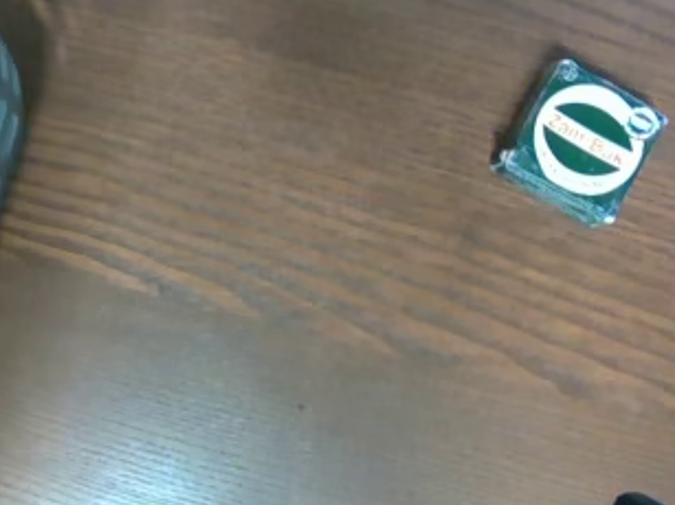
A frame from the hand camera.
Would the green-and-white round label make it through a 3 centimetres-wide passage?
No.
How far is the green-and-white round label from me, looking through this camera (cm)?
35.8 centimetres.
